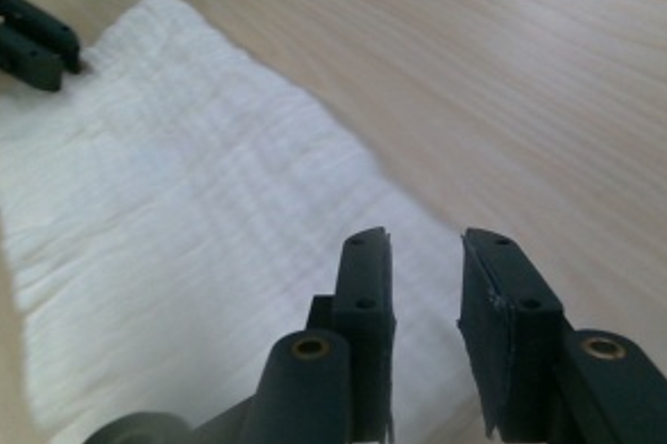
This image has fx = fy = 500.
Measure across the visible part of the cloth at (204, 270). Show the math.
Physical size ≈ 15.6 cm
Endpoints: (23, 329), (416, 203)
Apparent size = sqrt((416 - 23)^2 + (329 - 203)^2) = 413 px
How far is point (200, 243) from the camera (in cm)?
19.3
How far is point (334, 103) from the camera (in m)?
0.23
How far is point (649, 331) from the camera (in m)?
0.15
